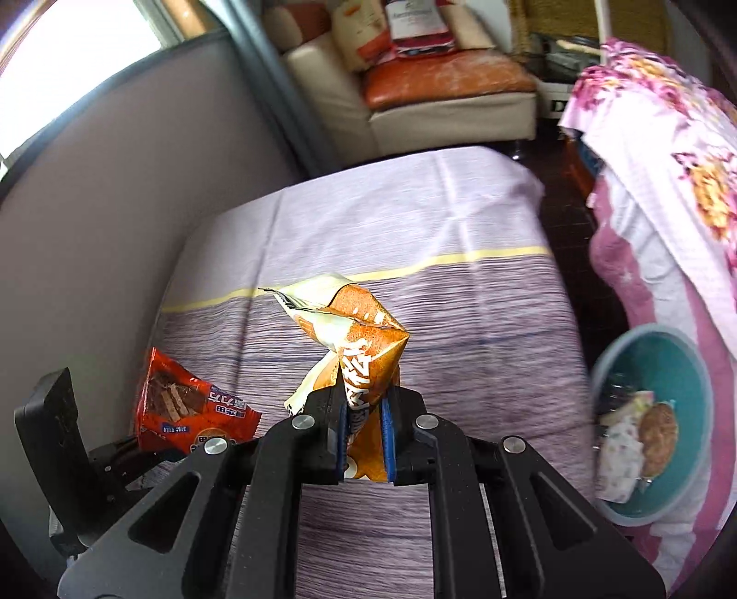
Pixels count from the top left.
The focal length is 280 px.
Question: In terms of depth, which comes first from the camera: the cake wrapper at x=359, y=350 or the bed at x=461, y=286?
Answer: the cake wrapper

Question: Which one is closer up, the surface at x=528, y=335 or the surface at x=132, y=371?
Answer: the surface at x=528, y=335

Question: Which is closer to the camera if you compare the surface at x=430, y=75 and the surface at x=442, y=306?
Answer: the surface at x=442, y=306

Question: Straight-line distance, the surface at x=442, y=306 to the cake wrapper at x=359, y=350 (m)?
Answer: 0.179 m

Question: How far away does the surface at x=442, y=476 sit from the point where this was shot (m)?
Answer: 0.054 m

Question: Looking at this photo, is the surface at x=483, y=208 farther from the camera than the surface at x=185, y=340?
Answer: no

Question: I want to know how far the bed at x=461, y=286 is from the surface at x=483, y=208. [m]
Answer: 0.103 m

